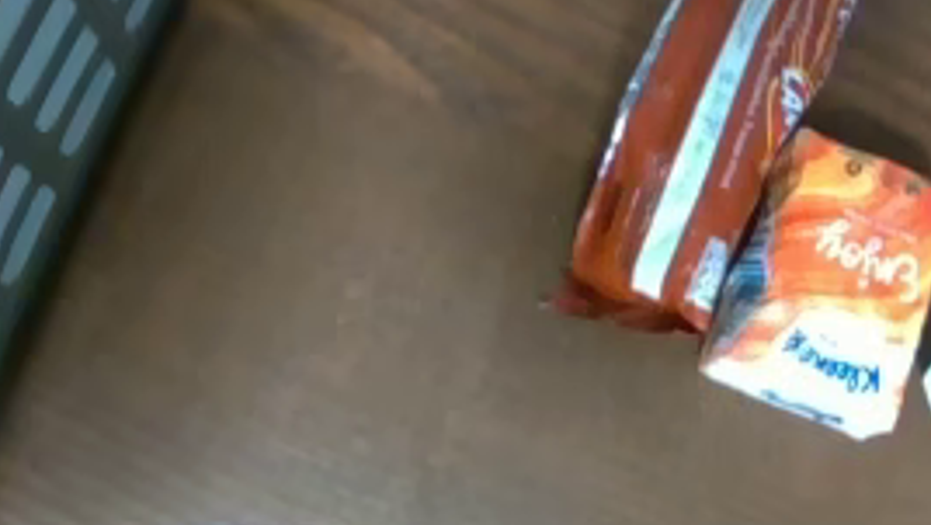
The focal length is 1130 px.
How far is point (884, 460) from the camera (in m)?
0.337
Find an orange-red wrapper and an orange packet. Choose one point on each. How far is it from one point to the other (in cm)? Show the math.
Orange-red wrapper: pixel (741, 50), depth ≈ 31.2 cm
Orange packet: pixel (835, 276), depth ≈ 30.5 cm
Gap in the image plane ≈ 6.7 cm
Depth gap = 31.2 − 30.5 = 0.7 cm
Total distance = √(gap in the image plane² + depth gap²) = √(6.7² + 0.7²) = 6.7 cm
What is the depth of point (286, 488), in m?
0.332
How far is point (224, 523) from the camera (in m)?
0.331
